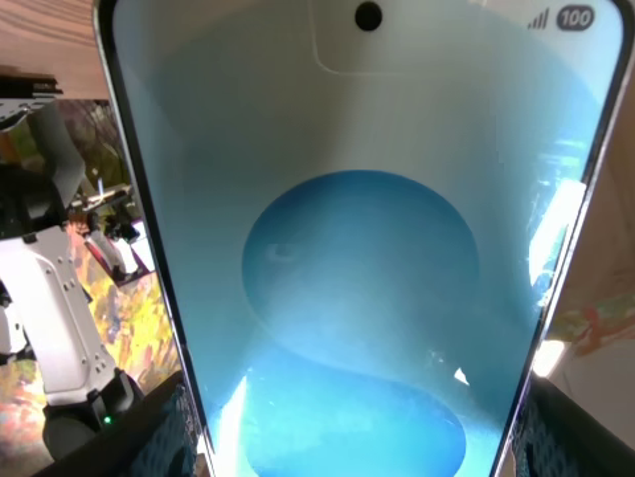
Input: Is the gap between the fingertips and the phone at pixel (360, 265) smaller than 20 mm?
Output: No
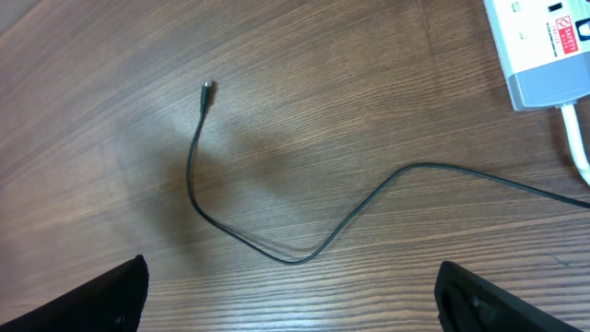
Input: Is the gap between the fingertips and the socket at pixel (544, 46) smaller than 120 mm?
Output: No
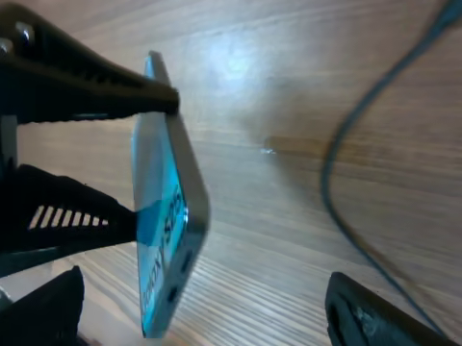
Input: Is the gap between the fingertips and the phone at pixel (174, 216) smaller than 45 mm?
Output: Yes
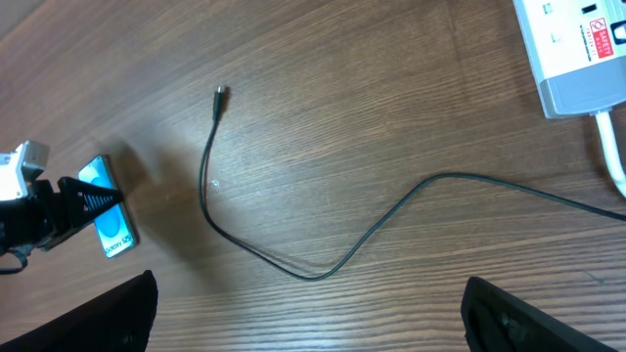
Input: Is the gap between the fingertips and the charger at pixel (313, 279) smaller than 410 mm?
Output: Yes
